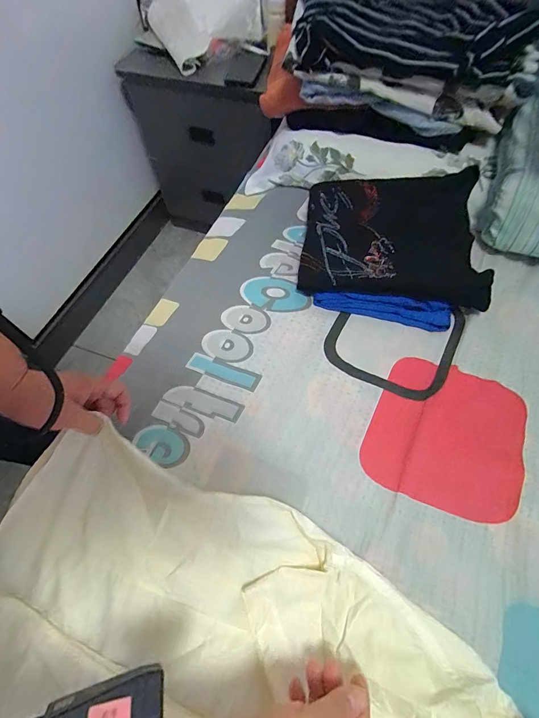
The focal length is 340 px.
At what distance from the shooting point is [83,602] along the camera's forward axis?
361mm

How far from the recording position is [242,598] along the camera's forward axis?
35.1 cm

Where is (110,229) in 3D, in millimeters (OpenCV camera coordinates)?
(-653, -532, 1401)

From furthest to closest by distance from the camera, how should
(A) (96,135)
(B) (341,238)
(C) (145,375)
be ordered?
(A) (96,135) > (B) (341,238) > (C) (145,375)

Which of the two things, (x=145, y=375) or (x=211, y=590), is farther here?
(x=145, y=375)

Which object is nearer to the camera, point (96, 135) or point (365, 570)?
point (365, 570)

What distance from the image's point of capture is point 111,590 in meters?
0.36

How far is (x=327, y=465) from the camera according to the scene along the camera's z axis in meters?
0.43

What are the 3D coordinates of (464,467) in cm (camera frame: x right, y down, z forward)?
(25.0, 14.0, 43.9)

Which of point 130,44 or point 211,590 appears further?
point 130,44

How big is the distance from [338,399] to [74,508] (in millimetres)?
342

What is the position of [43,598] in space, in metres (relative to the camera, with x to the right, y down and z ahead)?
(-0.243, 0.258, 0.368)

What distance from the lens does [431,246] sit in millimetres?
555

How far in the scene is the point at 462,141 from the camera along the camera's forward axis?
0.63 meters

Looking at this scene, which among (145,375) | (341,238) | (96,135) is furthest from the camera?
(96,135)

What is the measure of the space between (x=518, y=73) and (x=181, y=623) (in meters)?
0.89

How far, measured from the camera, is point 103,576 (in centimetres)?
36.8

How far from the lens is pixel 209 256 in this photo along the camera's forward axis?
25.05 inches

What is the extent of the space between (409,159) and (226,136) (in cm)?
58.2

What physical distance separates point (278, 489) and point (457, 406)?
274mm

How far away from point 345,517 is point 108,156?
1381 millimetres

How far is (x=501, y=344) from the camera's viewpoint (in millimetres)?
515

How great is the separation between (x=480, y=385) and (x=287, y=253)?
37.6 centimetres
